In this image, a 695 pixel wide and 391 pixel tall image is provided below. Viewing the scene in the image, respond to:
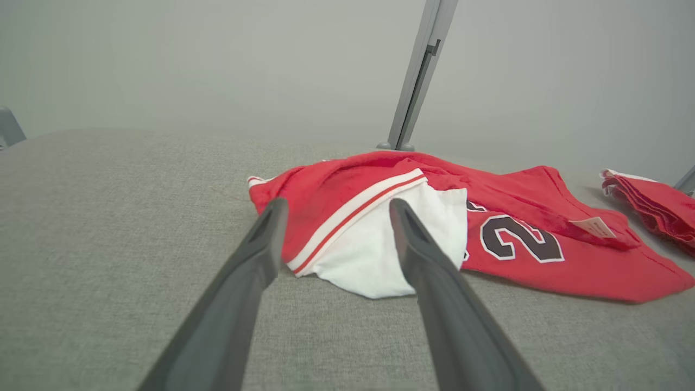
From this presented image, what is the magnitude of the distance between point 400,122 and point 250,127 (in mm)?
396

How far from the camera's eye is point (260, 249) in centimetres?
7.8

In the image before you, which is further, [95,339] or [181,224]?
[181,224]

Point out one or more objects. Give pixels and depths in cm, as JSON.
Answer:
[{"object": "jersey", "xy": [488, 217], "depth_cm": 23.7}]

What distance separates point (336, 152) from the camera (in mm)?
390

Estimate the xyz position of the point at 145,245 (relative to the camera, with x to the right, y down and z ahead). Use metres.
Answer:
(-0.161, 0.047, 0.207)

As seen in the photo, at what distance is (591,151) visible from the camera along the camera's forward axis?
786mm

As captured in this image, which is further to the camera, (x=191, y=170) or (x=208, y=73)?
(x=208, y=73)

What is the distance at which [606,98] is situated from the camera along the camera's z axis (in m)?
0.69

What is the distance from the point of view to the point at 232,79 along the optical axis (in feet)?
2.01

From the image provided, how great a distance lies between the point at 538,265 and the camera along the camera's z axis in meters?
0.23

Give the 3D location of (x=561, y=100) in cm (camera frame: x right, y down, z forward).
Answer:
(57.6, -23.3, 69.1)

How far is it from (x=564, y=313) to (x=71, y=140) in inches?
22.84

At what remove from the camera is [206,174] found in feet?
0.97

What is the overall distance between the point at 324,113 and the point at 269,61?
0.565ft

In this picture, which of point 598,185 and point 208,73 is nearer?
point 598,185

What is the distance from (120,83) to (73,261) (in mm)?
607

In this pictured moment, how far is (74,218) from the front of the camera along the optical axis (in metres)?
0.22
